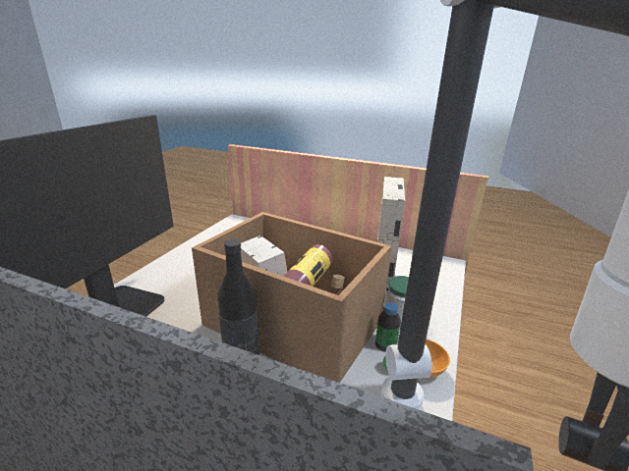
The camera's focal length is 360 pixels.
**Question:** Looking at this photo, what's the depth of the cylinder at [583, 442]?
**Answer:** approx. 0.277 m

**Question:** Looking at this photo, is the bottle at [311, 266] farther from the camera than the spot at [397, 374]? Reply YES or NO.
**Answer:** YES

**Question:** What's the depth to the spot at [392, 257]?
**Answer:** approx. 0.957 m

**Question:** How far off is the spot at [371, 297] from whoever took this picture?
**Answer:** approx. 0.813 m

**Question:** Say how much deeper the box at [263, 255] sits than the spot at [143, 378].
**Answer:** approx. 0.426 m

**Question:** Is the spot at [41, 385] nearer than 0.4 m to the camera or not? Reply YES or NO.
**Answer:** NO

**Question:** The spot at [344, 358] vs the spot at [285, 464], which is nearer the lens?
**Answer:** the spot at [285, 464]

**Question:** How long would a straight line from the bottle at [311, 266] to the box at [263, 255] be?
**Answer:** approx. 0.110 m

